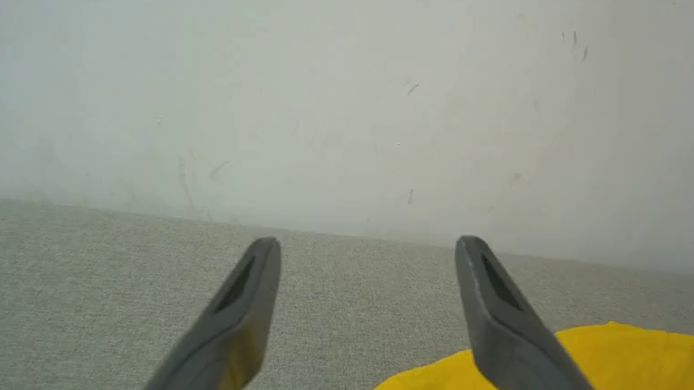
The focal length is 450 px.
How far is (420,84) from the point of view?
475 millimetres

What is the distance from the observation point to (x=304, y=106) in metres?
0.482

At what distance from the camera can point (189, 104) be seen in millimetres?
477

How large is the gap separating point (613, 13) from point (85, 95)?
0.554 m

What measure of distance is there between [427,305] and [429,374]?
3.24 inches

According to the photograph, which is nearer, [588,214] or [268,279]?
[268,279]

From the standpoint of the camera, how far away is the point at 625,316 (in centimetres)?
34.8

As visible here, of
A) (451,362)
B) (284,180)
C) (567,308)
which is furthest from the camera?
(284,180)

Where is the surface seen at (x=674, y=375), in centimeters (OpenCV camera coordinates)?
(20.0, 11.1, 25.6)

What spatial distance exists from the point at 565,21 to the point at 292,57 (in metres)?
0.287

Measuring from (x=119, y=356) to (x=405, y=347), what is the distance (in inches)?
6.19

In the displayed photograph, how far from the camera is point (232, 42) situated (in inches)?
17.68

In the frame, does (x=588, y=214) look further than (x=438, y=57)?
Yes

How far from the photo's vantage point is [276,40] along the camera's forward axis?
0.449 metres

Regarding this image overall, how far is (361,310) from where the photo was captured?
0.997ft

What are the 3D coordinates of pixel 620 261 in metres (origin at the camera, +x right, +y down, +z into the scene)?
(0.382, 0.093, 0.597)

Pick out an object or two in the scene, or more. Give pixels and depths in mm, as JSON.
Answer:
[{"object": "white wall", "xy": [351, 52], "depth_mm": 457}]

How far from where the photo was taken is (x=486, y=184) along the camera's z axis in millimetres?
534
